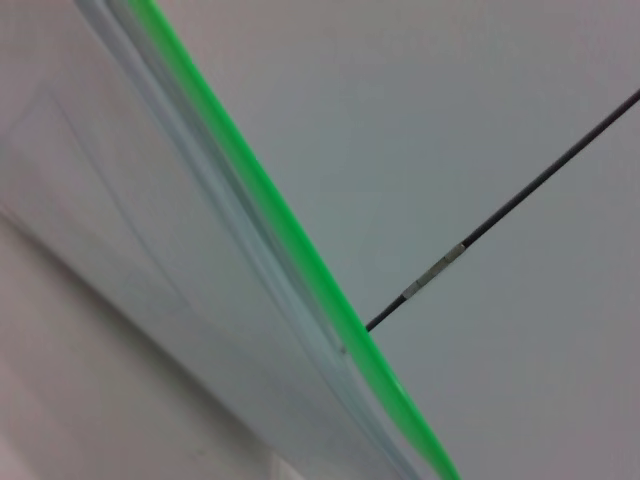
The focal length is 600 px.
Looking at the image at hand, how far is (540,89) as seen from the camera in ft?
0.979

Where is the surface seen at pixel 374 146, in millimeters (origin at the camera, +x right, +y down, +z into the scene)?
(26, -51, 327)

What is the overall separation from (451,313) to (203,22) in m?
0.213

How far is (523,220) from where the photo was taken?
0.314 m

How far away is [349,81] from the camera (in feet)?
1.084

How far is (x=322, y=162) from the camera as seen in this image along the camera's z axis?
33.6cm

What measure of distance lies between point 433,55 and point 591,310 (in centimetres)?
15.4

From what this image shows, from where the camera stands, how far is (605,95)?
0.289 m

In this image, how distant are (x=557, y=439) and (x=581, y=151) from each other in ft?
0.501

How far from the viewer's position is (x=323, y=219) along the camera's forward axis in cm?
34.0

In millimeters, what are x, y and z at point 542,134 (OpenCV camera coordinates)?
(107, -53, 303)

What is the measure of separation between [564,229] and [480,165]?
0.053 metres

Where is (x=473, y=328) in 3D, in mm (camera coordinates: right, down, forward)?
(79, 47, 328)

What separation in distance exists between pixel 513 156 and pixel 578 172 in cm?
3.2

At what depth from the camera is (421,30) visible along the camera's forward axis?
1.027 ft

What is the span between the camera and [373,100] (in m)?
0.328

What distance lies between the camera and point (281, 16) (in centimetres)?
33.4

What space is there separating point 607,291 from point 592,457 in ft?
0.295
